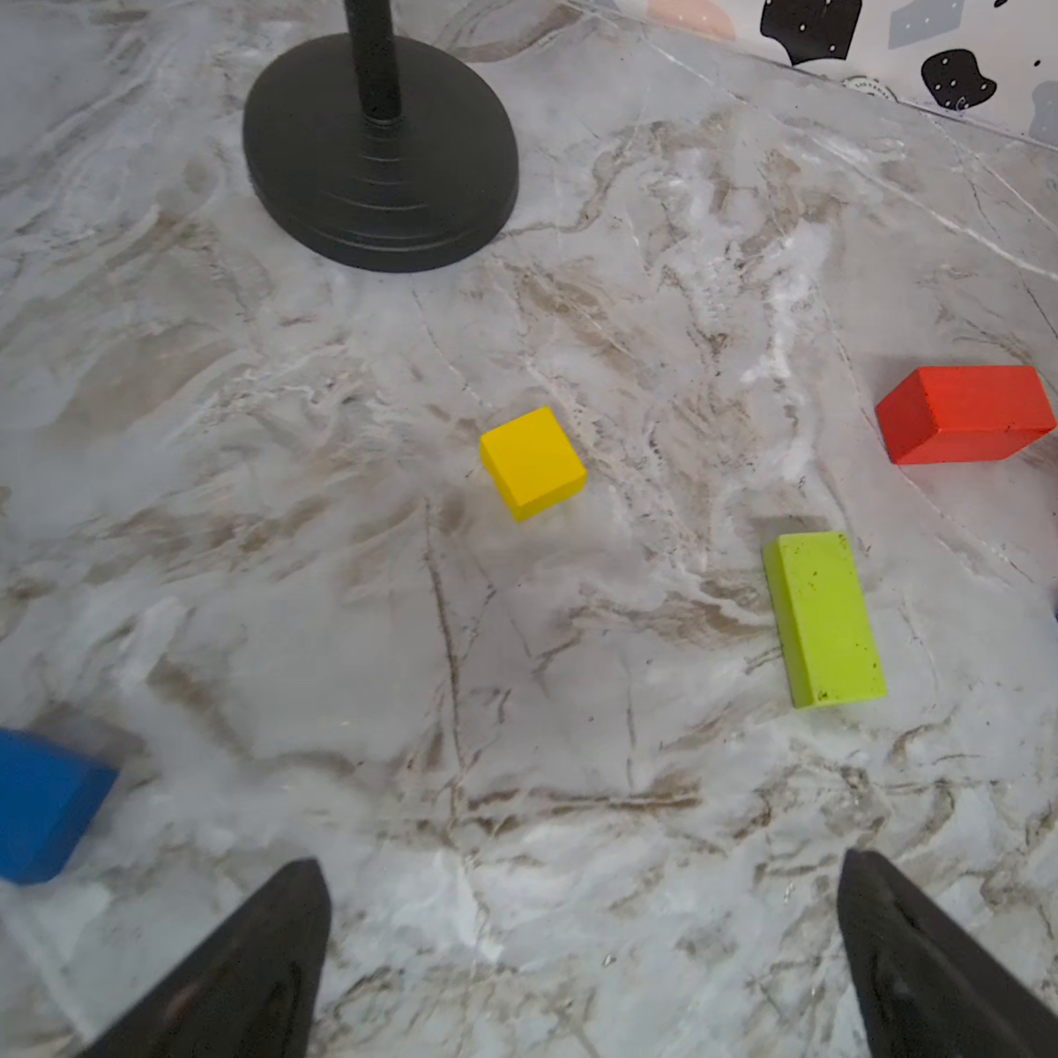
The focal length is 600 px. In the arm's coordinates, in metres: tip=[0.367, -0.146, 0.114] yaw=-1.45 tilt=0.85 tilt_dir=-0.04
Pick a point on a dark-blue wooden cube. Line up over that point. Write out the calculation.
Dark-blue wooden cube: at (15, 805)
Spot straight below the gripper: (522, 851)
Offset right in the picture ~ -0.138 m
Offset up in the picture ~ 0.015 m
Picture right, in the arm's axes = (cos(yaw), sin(yaw)) = (cos(-1.45), sin(-1.45)) = (0.121, -0.993)
Picture up, in the arm's axes = (-sin(yaw), cos(yaw)) = (0.993, 0.121)
Move = offset right * picture right + offset up * picture up = -0.138 * (0.121, -0.993) + 0.015 * (0.993, 0.121) = (-0.002, 0.139) m
Goal = tip + move = (0.367, -0.146) + (-0.002, 0.139) = (0.365, -0.007) m
Length of the move = sqrt((-0.002)**2 + 0.139**2) = 0.139 m
Lined up before moving (within 0.02 m)? 0.139 >= 0.02, so no
